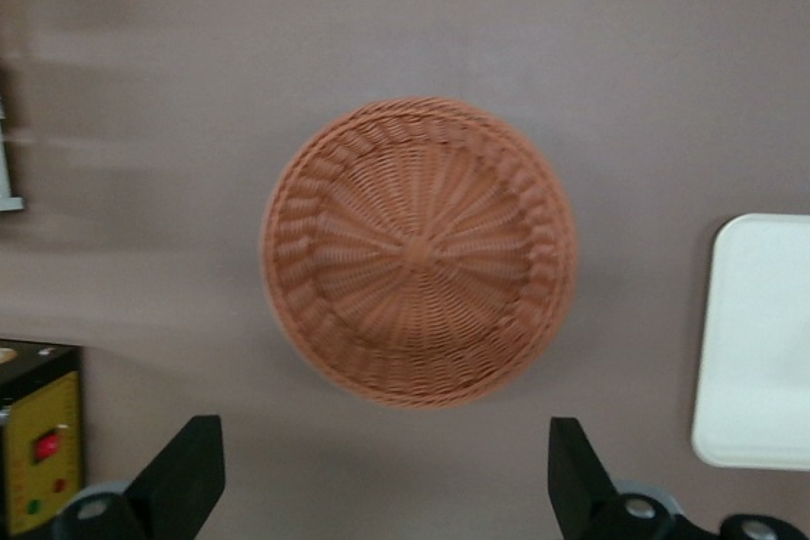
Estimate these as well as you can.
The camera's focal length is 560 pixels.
### Does the round reddish-brown wicker basket @ (420, 242) stretch wider than 60 cm? Return a boolean.
False

